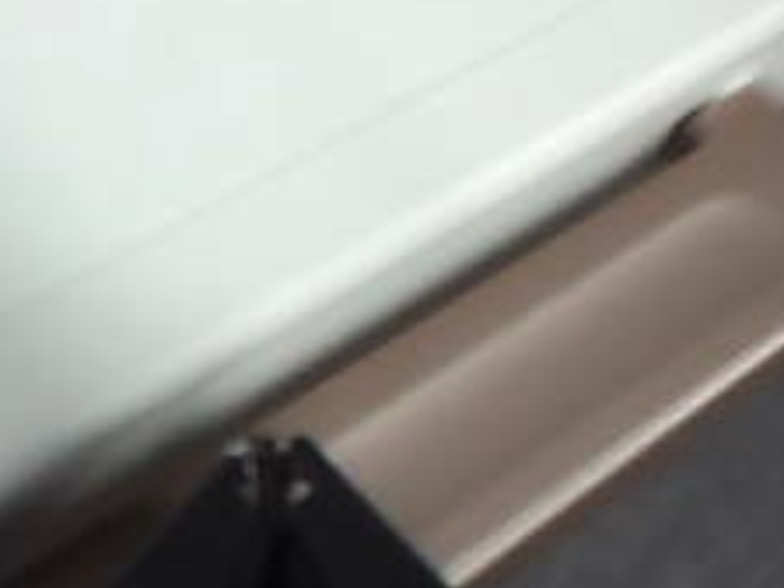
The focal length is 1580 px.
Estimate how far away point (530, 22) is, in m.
0.172
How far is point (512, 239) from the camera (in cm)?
17.2
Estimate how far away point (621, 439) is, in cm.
15.8
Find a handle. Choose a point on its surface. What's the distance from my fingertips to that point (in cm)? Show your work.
Where the fingertips would meet: at (288, 556), depth: about 12.3 cm
Handle: at (631, 327), depth: about 16.6 cm
Ahead = object depth - fingertip depth = 16.6 - 12.3 = 4.3 cm
Right of the fingertips: about 3.6 cm
Down from the fingertips: about -1.4 cm
Total distance = sqrt(ahead^2 + right^2 + down^2) = sqrt(4.3^2 + 3.6^2 + (-1.4)^2) = 5.8 cm
